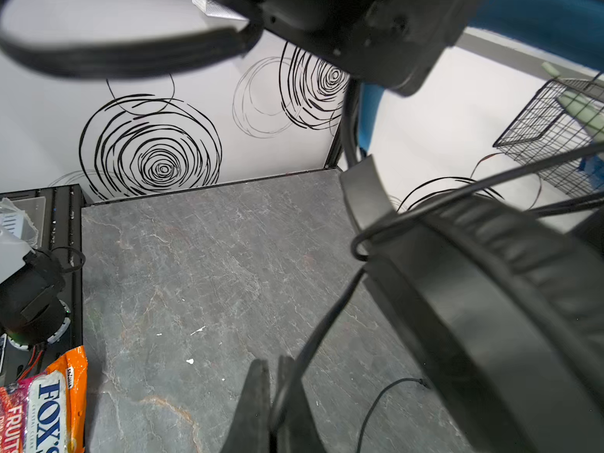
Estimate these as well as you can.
Taking the headphones seen at (489, 281) as the reference, how far behind it is the point at (159, 202) in depth? [mm] No need to be exact. Number only.

464

I need the actual distance from the tabletop seen at (208, 253) to the headphones seen at (489, 281), not the on-screen one. [mm] No need to be exact. Number only.

487

Report the point-to-point distance between the point at (239, 128) and the point at (159, 202). [mm] No need to be exact. Number only.

266

Which sits further from the lens, the tabletop seen at (208, 253) or the point at (260, 107)?

point at (260, 107)

Which one is more in the foreground, the point at (2, 262) or the point at (239, 128)?

point at (2, 262)

Please identify which of the point at (185, 161) and the point at (472, 226) is nearest the camera.

point at (472, 226)

Estimate the camera's range to the point at (100, 268). [mm] No need to be exact. Number only.

421

